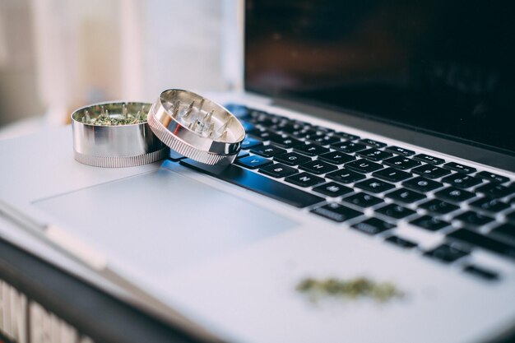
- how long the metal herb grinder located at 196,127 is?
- About 0.056 m
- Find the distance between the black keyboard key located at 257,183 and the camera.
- About 0.457 m
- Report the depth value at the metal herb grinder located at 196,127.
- About 0.490 m
